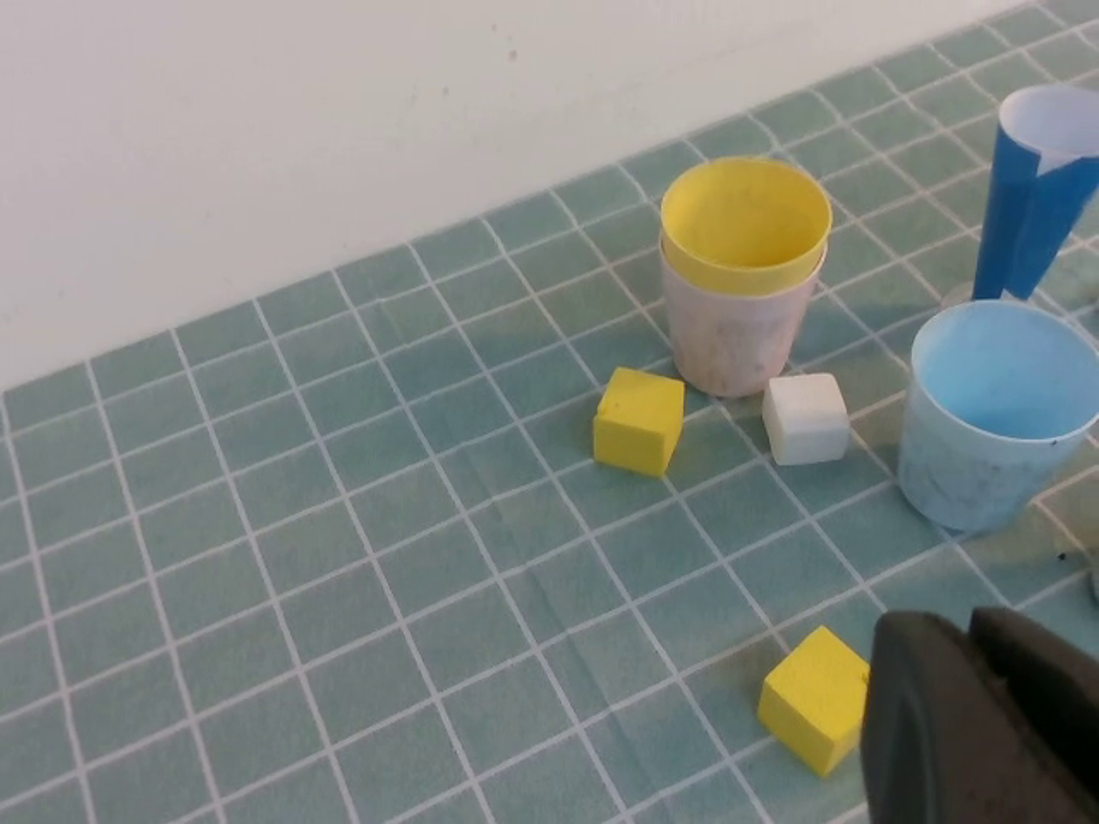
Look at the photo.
1. The yellow cup at [746, 222] width?
Looks like 7.7 cm.
2. Find the distance between the yellow cup at [746, 222] and the camera.
Maybe 52.1 cm.
3. Can you estimate how far the yellow cup at [746, 222] is from the light blue cup at [1001, 404]?
About 14.8 cm, straight-line.
